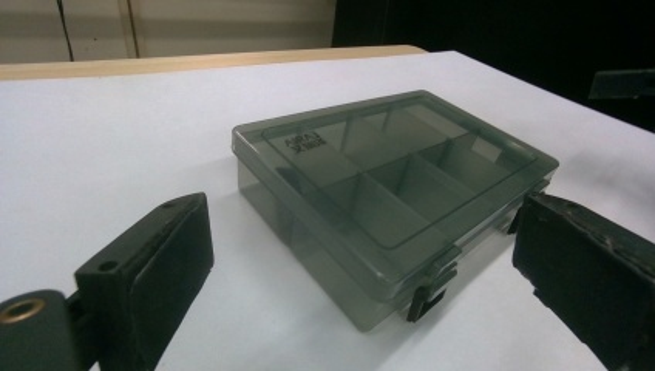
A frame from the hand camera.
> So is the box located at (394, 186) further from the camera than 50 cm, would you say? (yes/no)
no
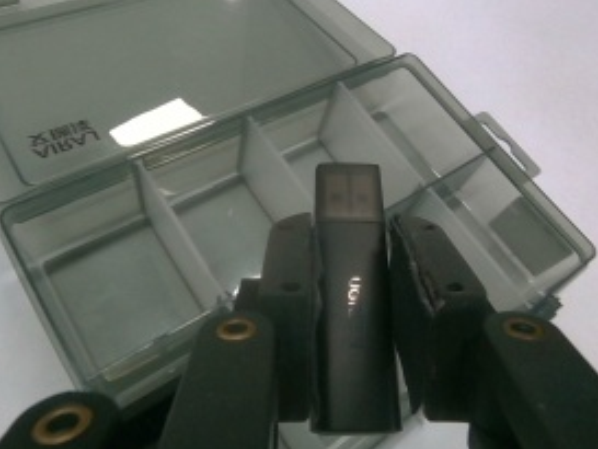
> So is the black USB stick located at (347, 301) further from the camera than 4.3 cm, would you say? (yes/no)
yes
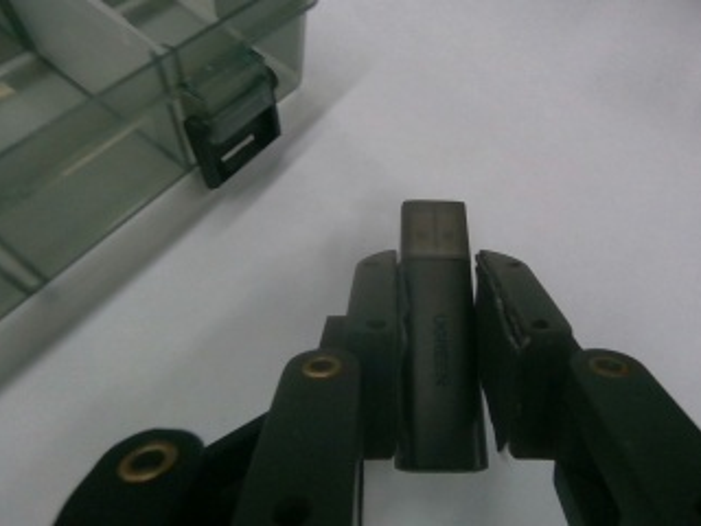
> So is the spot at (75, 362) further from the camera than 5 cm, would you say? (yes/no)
yes
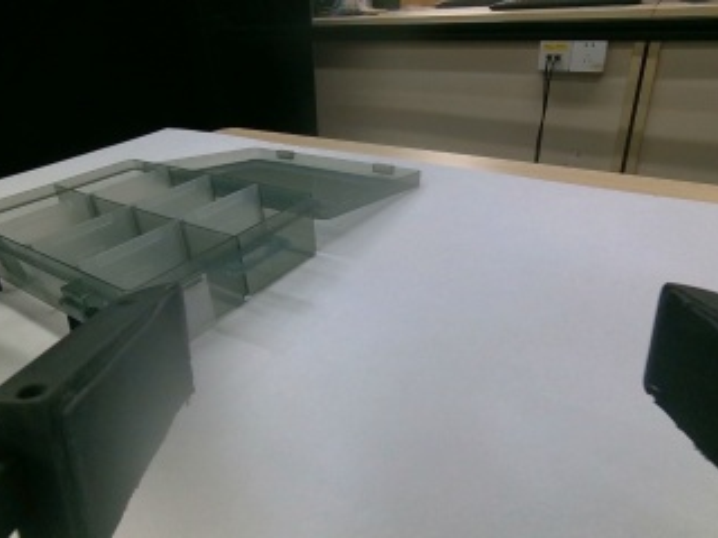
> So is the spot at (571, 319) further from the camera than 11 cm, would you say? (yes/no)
yes
